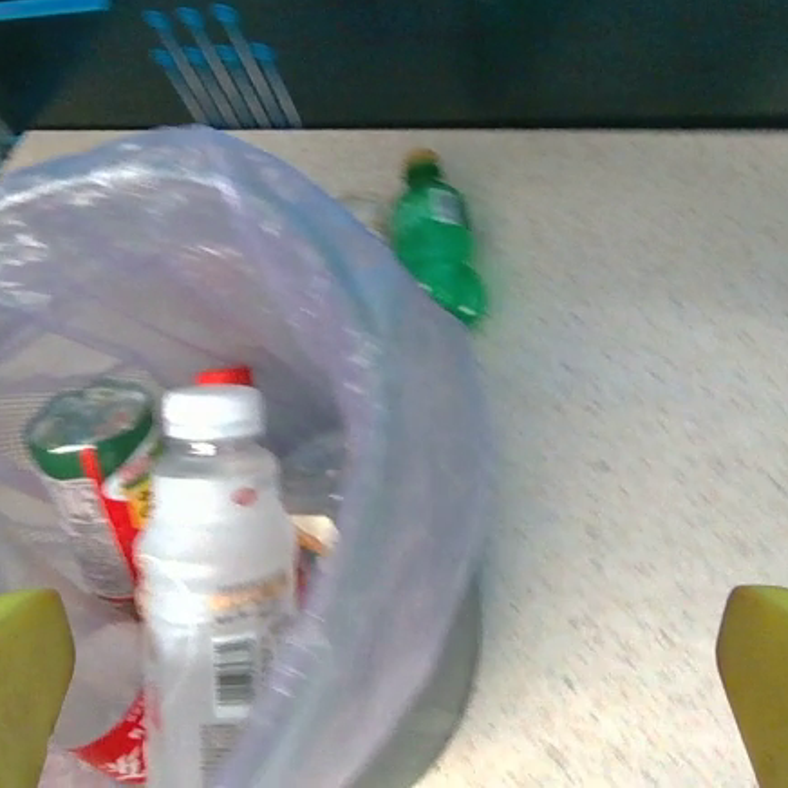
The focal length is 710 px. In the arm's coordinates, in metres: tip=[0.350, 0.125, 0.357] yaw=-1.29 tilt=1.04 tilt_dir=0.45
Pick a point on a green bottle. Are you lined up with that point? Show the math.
Green bottle: pixel (438, 246)
Where the gripper would land if it went straight down: (570, 755)
Gap right in the picture ≈ -0.044 m
Gap up in the picture ≈ 0.309 m
Picture right, in the arm's axes = (cos(yaw), sin(yaw)) = (cos(-1.29), sin(-1.29)) = (0.277, -0.961)
Picture up, in the arm's axes = (-sin(yaw), cos(yaw)) = (0.961, 0.277)
Move = gap right × picture right + gap up × picture up = -0.044 × (0.277, -0.961) + 0.309 × (0.961, 0.277) = (0.285, 0.128) m
New position = tip + move = (0.350, 0.125) + (0.285, 0.128) = (0.635, 0.253) m
Length of the move = √(0.285² + 0.128²) = 0.312 m
Lined up (within 0.02 m)? 0.312 ≥ 0.02, so no
